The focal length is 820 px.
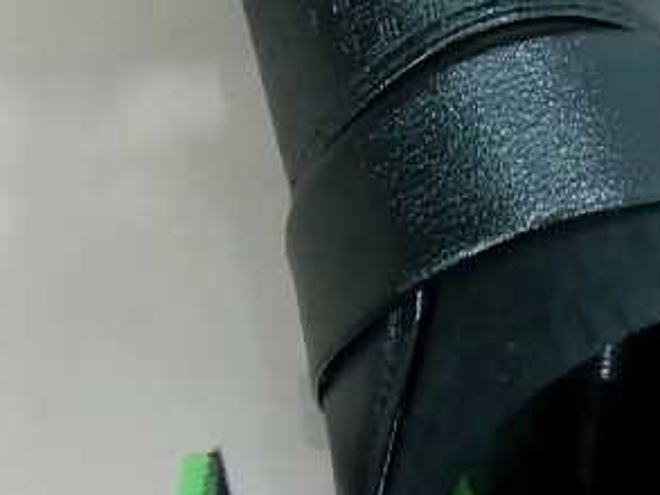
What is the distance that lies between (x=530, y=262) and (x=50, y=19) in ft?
0.366

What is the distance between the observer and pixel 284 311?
182mm

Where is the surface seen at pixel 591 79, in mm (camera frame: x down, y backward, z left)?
(-19, -88, -30)

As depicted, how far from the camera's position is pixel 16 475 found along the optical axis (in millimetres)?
180

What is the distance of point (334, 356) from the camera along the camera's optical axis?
0.339 ft

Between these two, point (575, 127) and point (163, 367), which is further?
point (163, 367)

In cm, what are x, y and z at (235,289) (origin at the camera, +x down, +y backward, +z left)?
(0.9, -17.7, 2.0)

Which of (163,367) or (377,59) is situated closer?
(377,59)

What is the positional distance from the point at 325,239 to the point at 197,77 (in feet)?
0.242

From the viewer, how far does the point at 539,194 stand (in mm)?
85

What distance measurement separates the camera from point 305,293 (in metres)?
0.109

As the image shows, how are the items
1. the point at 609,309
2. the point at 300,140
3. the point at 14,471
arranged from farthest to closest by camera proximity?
the point at 14,471 > the point at 300,140 > the point at 609,309

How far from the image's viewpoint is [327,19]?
10.4 centimetres

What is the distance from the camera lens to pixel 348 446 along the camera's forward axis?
0.341 feet

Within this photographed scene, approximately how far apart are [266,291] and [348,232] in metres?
0.083

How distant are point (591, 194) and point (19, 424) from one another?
143 millimetres

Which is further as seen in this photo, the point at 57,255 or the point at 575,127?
the point at 57,255

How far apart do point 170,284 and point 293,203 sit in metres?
0.073

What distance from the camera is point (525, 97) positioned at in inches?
3.46

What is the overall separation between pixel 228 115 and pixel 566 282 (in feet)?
0.324

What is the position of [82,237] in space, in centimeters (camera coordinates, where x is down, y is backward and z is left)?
(-0.2, -16.6, 5.2)

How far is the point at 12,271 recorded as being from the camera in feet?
0.542

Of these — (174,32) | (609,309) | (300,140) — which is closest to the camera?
(609,309)
